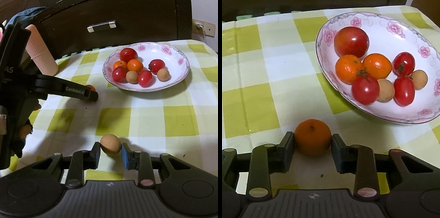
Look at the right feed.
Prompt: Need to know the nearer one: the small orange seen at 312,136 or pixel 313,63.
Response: small orange seen at 312,136

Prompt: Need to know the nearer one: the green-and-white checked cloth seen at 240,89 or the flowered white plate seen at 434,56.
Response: green-and-white checked cloth

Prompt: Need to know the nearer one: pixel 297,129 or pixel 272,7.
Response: pixel 297,129

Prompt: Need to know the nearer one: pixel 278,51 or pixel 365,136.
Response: pixel 365,136

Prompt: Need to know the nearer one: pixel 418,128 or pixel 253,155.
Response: pixel 253,155

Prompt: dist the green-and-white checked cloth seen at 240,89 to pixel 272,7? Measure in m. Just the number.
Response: 0.159

